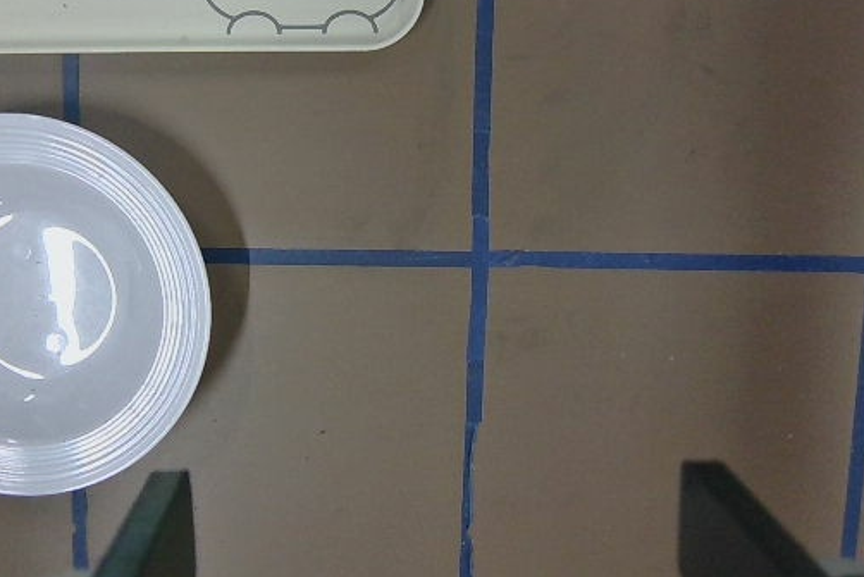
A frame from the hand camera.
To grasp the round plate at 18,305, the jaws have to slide left.
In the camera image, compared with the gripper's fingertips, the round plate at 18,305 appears higher.
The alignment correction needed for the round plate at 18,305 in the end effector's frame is 22.8 cm to the left and 3.9 cm down.
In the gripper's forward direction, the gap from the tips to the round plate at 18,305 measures 32.2 cm.
